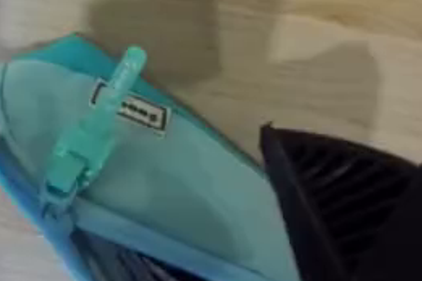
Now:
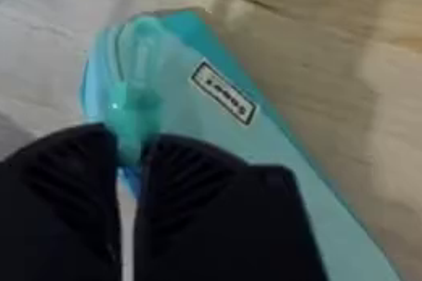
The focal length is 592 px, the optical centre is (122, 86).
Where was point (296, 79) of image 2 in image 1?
[200, 65]
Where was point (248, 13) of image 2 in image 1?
[139, 2]
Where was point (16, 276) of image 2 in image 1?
on the gripper
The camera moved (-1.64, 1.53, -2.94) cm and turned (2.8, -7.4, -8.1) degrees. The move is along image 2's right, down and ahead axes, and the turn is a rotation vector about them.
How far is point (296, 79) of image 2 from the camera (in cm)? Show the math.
In image 1: (200, 65)
Lens distortion: small
Without the rotation = (200, 65) rotated by (-2.8, 7.4, 8.1) degrees = (280, 111)
Shift in y = 111 - 79 = 32 px
Pixels from centre = 111 - 86 = 25 px
Depth = (focal length * move down - pixels from centre * move ahead) / shift = (592 * 1.53 - 25 * (-2.94)) / 32 = (905.76 - (-73.5)) / 32 = 979.26 / 32 = 30.6 cm
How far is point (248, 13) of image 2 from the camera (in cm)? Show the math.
In image 1: (139, 2)
Lens distortion: small
Without the rotation = (139, 2) rotated by (-2.8, 7.4, 8.1) degrees = (225, 39)
Shift in y = 39 - 13 = 26 px
Pixels from centre = 39 - 86 = -47 px
Depth = (focal length * move down - pixels from centre * move ahead) / shift = (592 * 1.53 - (-47) * (-2.94)) / 26 = (905.76 - 138.18) / 26 = 767.58 / 26 = 29.5 cm
